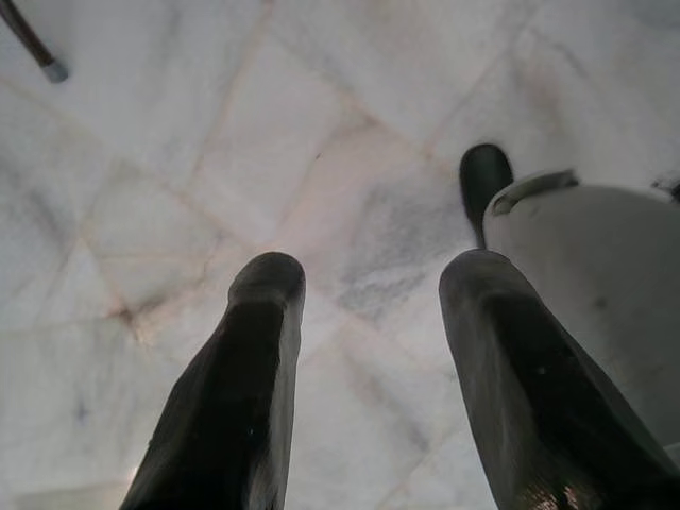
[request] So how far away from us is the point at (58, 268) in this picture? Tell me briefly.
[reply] In this image, the depth of the point at (58, 268) is roughly 65.1 cm.
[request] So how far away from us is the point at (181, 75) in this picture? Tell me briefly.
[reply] In this image, the depth of the point at (181, 75) is roughly 56.2 cm.
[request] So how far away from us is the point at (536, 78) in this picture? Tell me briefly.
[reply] In this image, the depth of the point at (536, 78) is roughly 53.3 cm.
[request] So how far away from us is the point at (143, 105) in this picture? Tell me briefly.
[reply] In this image, the depth of the point at (143, 105) is roughly 57.6 cm.
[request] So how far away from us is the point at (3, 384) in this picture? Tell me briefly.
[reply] In this image, the depth of the point at (3, 384) is roughly 72.0 cm.
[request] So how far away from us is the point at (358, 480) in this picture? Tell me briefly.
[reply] In this image, the depth of the point at (358, 480) is roughly 70.6 cm.
